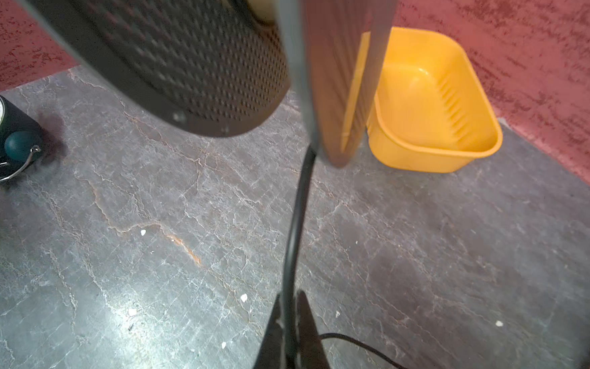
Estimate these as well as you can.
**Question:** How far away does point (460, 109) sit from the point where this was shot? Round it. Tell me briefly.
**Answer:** Around 36 centimetres.

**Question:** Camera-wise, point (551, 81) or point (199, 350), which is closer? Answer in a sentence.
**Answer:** Point (199, 350) is the nearer one.

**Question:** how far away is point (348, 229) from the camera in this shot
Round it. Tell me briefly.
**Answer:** 30 centimetres from the camera.

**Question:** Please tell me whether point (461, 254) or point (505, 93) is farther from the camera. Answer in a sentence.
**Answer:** It's point (505, 93).

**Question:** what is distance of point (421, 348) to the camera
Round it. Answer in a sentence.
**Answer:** I'd say 25 centimetres.

